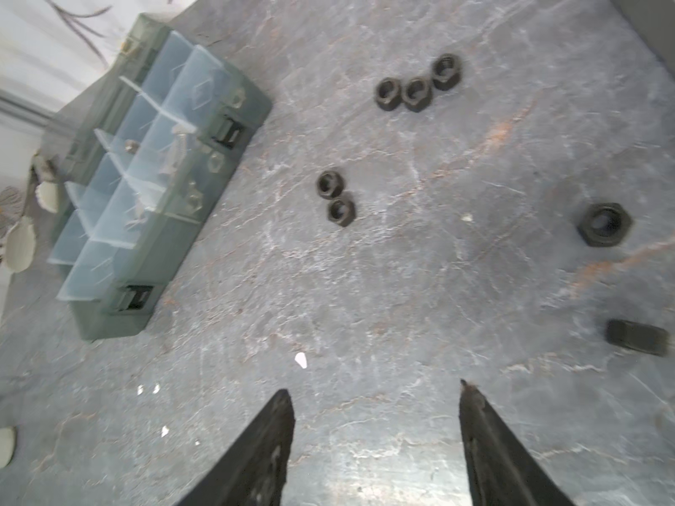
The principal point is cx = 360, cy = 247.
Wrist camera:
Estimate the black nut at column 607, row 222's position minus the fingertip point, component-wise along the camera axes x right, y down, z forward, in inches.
(5.1, -2.4, 2.5)

